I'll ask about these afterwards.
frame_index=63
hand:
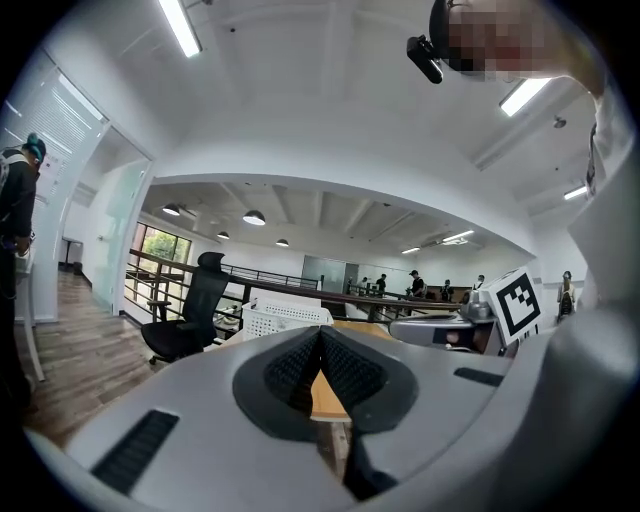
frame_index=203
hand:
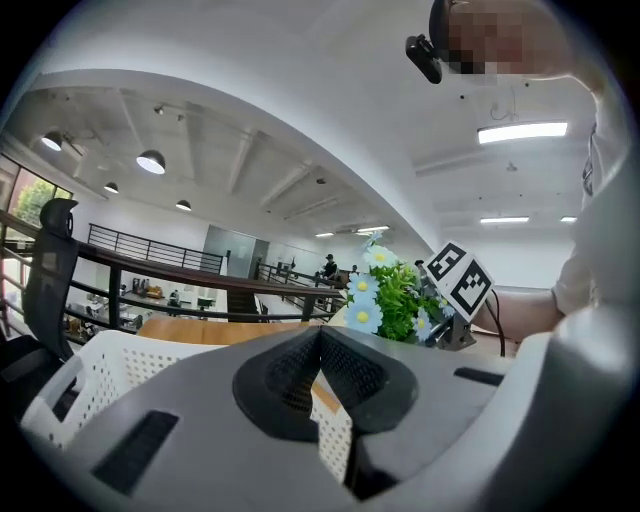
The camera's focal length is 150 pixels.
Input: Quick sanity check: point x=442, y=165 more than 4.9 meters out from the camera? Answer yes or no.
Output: No.
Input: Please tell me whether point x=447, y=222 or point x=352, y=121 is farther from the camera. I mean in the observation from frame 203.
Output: Point x=447, y=222, by depth.
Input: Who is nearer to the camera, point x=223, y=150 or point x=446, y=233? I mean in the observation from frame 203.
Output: That would be point x=223, y=150.
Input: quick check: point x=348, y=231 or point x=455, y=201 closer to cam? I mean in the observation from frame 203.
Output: Point x=455, y=201 is nearer.
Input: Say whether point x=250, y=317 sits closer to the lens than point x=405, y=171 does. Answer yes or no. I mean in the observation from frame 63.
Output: Yes.
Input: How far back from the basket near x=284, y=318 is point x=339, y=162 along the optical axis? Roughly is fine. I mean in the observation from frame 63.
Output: That's about 1.1 meters.
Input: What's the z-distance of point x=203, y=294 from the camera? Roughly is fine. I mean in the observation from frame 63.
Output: Roughly 1.1 meters from the viewpoint.
